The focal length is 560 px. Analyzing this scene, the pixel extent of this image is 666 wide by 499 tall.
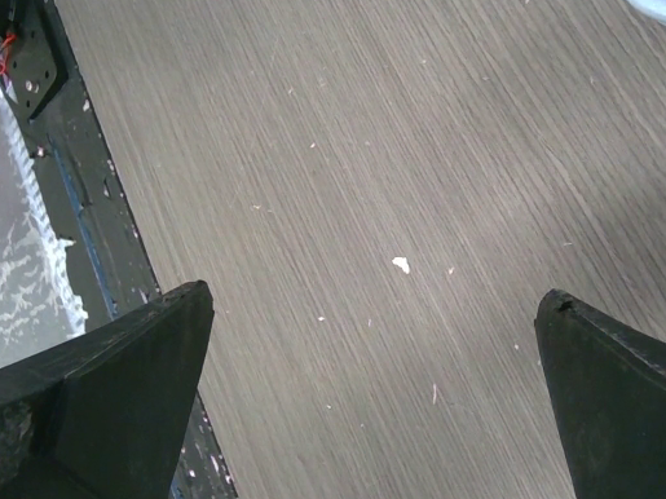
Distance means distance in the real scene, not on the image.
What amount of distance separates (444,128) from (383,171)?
0.128 ft

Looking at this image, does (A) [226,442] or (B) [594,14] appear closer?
(B) [594,14]

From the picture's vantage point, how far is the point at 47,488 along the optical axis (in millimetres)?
82

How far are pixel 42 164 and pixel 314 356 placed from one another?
0.322 metres

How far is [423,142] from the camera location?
0.261m

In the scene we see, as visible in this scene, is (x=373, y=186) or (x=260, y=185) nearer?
(x=373, y=186)

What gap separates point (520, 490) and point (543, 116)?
0.542 feet

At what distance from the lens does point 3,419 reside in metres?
0.073

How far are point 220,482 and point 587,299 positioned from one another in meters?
0.278

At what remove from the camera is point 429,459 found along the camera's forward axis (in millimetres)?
277

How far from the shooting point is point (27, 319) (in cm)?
53.6

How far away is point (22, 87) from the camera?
19.32 inches

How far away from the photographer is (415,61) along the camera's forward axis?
260 mm

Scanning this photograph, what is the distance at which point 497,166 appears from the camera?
0.239m

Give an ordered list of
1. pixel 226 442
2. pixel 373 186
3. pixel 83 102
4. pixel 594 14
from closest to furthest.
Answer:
pixel 594 14
pixel 373 186
pixel 226 442
pixel 83 102

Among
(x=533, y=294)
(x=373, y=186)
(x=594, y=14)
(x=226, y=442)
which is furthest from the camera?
(x=226, y=442)

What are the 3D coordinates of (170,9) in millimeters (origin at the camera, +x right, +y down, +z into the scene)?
(-106, -157, 371)

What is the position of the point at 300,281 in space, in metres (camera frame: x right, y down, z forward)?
(-0.017, 0.018, 0.320)

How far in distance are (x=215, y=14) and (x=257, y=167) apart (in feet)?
0.327

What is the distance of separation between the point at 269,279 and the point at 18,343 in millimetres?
344

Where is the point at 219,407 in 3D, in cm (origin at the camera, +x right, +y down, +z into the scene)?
(-7.4, 10.4, 37.8)

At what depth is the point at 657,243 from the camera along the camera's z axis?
201 millimetres

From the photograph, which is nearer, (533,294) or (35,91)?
(533,294)
